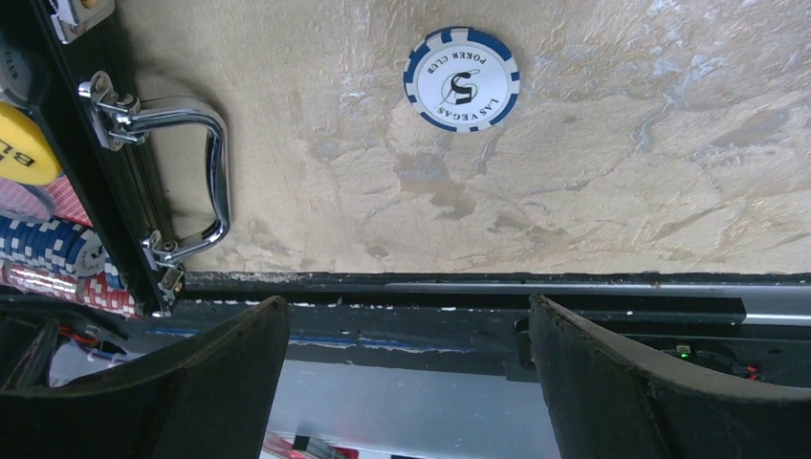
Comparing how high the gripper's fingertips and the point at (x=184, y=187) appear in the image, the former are lower.
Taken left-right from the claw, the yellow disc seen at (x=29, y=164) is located 154 mm to the left.
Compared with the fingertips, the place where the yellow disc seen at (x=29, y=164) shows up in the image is higher.
